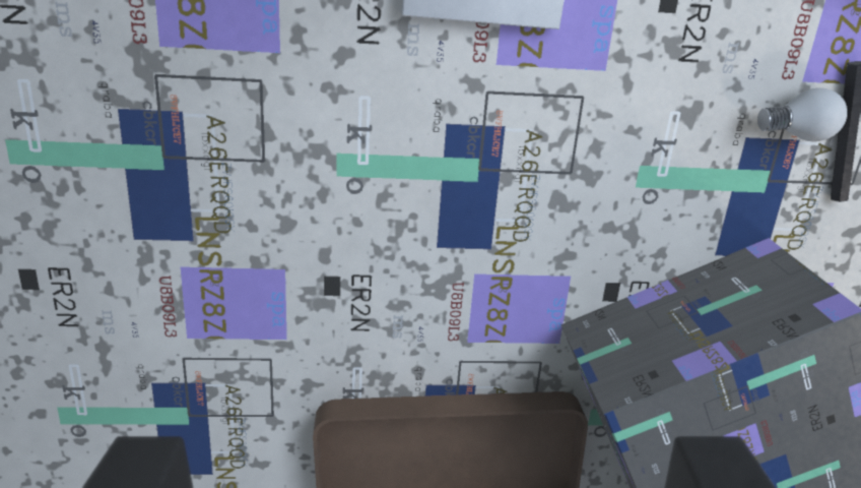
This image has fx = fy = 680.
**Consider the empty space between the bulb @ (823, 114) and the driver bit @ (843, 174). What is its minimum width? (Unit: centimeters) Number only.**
0.8

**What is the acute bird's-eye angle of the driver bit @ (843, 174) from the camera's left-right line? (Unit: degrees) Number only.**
82

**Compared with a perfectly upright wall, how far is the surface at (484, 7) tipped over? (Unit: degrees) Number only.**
90

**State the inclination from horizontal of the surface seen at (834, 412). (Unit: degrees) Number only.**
0

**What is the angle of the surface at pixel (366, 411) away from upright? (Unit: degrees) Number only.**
1

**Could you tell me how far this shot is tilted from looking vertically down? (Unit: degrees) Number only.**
25

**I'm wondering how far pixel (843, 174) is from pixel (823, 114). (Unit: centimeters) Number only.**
5.1

